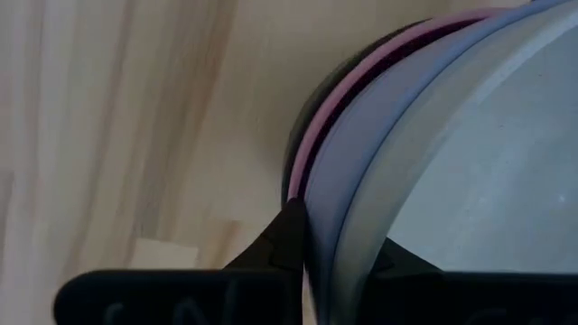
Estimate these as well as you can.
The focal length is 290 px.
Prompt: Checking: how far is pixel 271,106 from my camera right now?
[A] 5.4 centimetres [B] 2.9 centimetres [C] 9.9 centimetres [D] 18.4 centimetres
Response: [D]

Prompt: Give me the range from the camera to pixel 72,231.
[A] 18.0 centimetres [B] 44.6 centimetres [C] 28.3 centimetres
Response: [A]

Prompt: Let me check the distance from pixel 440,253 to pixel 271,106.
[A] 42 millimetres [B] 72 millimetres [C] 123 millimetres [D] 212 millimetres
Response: [C]

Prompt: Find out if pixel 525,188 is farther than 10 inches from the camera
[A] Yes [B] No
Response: [B]

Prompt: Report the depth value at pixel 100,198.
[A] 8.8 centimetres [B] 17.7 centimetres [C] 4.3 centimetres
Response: [B]

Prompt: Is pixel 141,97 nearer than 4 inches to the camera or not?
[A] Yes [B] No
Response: [B]

